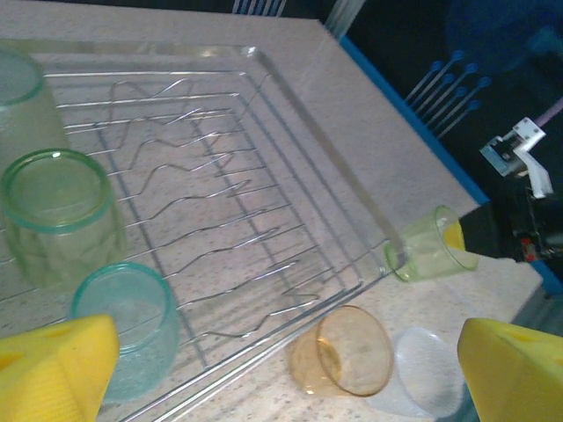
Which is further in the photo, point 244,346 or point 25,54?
point 244,346

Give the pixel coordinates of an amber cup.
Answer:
(347, 352)

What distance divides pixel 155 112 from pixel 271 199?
187 millimetres

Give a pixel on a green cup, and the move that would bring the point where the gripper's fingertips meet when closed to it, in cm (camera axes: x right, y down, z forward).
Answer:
(62, 215), offset (-13.7, -3.1, 11.7)

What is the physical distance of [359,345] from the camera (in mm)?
333

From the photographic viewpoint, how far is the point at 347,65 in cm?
72.3

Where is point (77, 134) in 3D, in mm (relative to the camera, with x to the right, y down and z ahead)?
(-227, -85, 378)

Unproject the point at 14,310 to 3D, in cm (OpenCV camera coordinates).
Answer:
(-21.3, 8.0, 27.0)

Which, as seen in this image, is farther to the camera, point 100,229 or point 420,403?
point 420,403

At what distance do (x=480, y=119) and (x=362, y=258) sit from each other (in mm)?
410

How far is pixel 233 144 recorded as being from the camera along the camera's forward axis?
464mm

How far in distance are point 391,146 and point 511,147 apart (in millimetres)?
293

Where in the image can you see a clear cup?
(431, 369)

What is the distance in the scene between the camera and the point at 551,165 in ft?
1.909

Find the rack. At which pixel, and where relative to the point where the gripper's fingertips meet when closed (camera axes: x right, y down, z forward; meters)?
(307, 149), offset (0.038, -0.126, 0.427)

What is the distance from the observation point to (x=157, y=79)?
47.4 cm

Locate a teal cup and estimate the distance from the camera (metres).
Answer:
(132, 325), 0.186 metres

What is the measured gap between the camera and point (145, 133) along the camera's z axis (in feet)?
1.365

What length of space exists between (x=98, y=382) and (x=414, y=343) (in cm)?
30.4

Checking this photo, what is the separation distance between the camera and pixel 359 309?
1.031ft

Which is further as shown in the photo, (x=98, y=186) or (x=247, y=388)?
(x=247, y=388)

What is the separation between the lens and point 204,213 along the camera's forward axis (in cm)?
38.9
